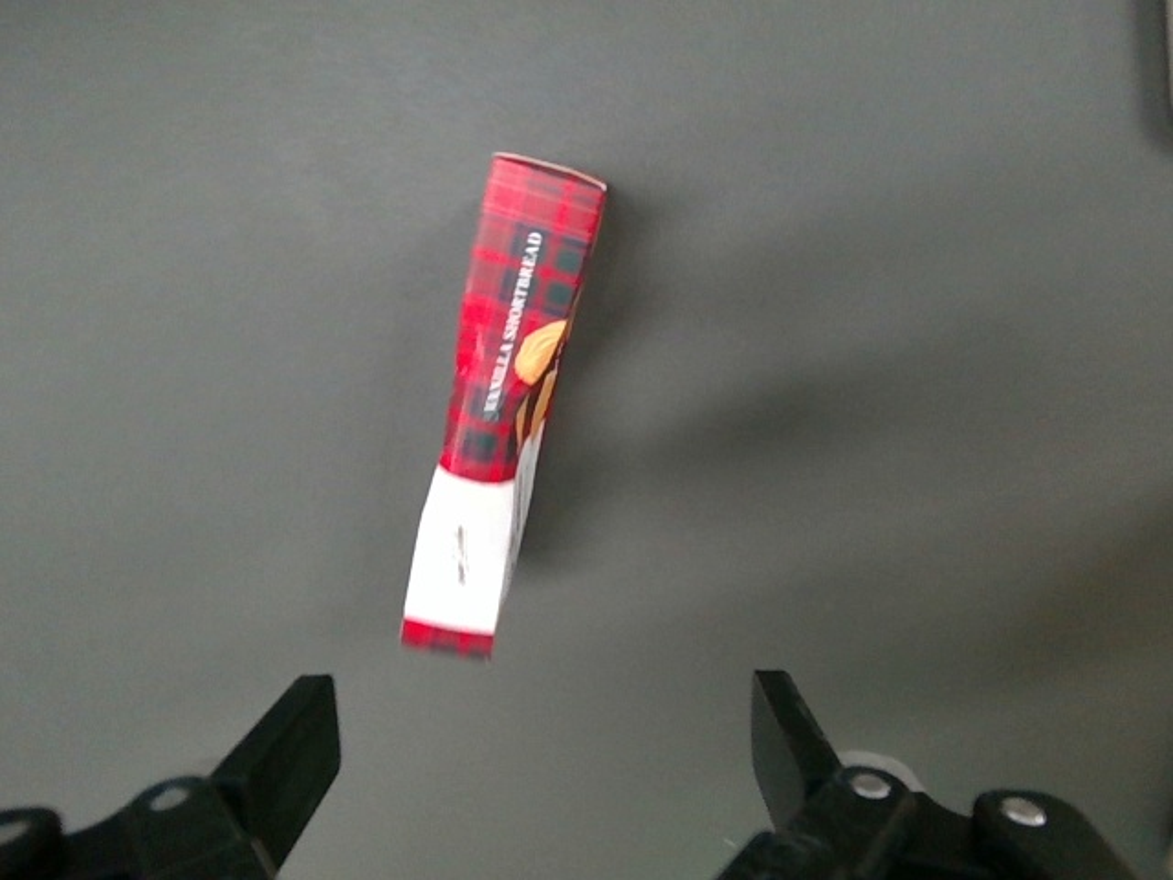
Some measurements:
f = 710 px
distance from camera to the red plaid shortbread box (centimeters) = 25.0
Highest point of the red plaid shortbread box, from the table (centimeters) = 10.9
